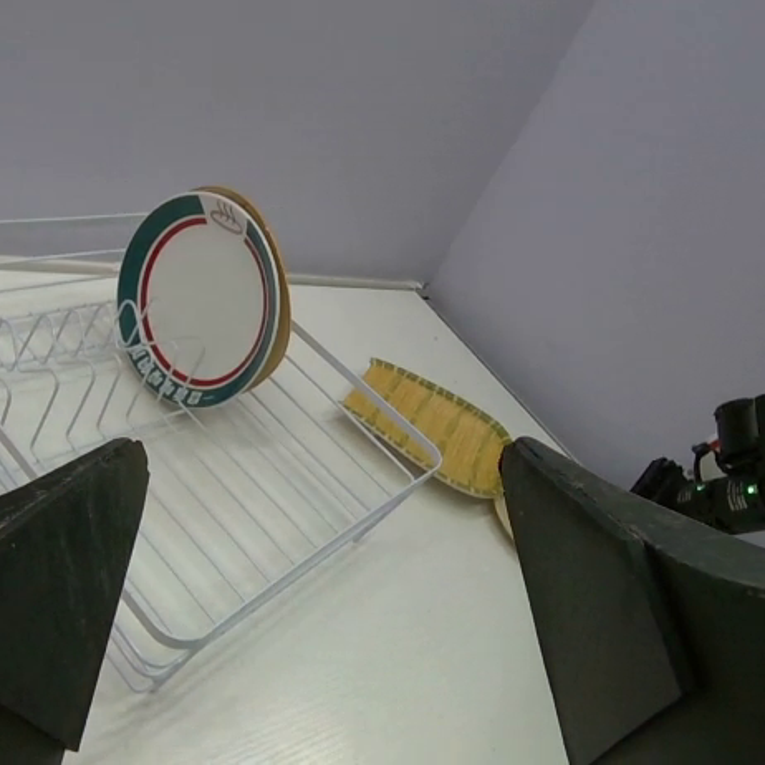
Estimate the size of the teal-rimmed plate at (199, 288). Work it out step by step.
True span ≈ 19.6 cm
Edge pixels: (187, 404), (210, 193)
Apparent span = √((210 - 187)² + (404 - 193)²) = 212 px
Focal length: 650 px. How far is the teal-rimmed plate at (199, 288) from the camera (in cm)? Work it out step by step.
Depth = focal length × true span / apparent span = 650 × 19.6 / 212 = 60.1 cm
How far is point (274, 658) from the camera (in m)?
0.480
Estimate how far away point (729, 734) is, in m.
0.068
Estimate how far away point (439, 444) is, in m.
0.777
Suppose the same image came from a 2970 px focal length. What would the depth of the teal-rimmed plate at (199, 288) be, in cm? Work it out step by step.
Depth = focal length × true span / apparent span = 2970 × 19.6 / 212 = 274.6 cm
